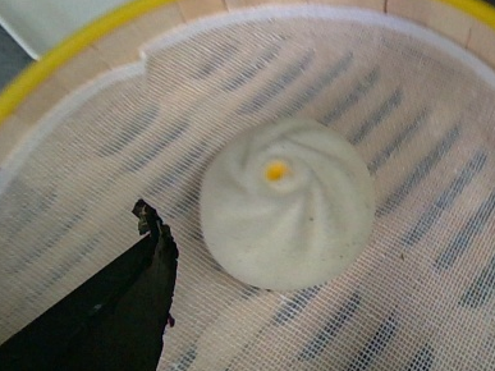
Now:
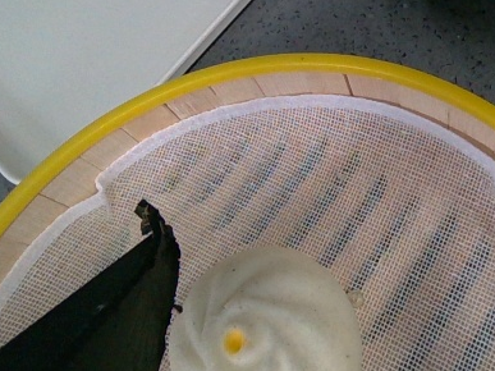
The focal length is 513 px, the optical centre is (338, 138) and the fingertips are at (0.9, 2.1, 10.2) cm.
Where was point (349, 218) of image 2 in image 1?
[367, 117]
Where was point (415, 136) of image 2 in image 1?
[434, 55]
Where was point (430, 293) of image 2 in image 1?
[433, 183]
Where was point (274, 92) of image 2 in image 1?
out of view
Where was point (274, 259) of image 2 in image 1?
[309, 123]
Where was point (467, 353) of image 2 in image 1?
[461, 232]
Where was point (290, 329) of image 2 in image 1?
[324, 171]
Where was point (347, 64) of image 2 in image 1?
out of view
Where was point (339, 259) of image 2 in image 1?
[355, 148]
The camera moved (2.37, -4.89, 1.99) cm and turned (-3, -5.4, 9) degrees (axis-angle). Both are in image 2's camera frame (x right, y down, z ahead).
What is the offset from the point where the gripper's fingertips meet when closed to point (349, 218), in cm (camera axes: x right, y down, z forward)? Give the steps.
In image 1: (367, 117)
Lens distortion: small
Without the rotation = (367, 117) rotated by (3, 5.4, -9) degrees = (410, 82)
Parallax in y = 82 - 218 = -136 px
Pixels from centre = 82 - 138 = -56 px
Depth = (focal length * move down - pixels from centre * move ahead) / parallax = (513 * (-4.89) - (-56) * 1.99) / (-136) = (-2508.57 - (-111.44)) / (-136) = -2397.13 / (-136) = 17.6 cm
Right of the camera = (x - centre x) * depth / focal length = (349 - 338) * 17.6 / 513 = 0.4 cm
Down from the camera = (y - centre y) * depth / focal length = (218 - 138) * 17.6 / 513 = 2.7 cm
From the fingertips = (right, down, depth) - fingertips = (0.4, 2.7, 17.6) - (0.9, 2.1, 10.2) = (-0.5, 0.6, 7.4) cm
Between the fingers? no
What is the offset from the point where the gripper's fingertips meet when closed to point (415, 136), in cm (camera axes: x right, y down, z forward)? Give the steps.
In image 1: (434, 55)
Lens distortion: small
Without the rotation = (434, 55) rotated by (3, 5.4, -9) degrees = (469, 7)
Parallax in y = 7 - 136 = -129 px
Pixels from centre = 7 - 138 = -131 px
Depth = (focal length * move down - pixels from centre * move ahead) / parallax = (513 * (-4.89) - (-131) * 1.99) / (-129) = (-2508.57 - (-260.69)) / (-129) = -2247.88 / (-129) = 17.4 cm
Right of the camera = (x - centre x) * depth / focal length = (415 - 338) * 17.4 / 513 = 2.6 cm
Down from the camera = (y - centre y) * depth / focal length = (136 - 138) * 17.4 / 513 = -0.1 cm
From the fingertips = (right, down, depth) - fingertips = (2.6, -0.1, 17.4) - (0.9, 2.1, 10.2) = (1.7, -2.2, 7.2) cm
Between the fingers? no
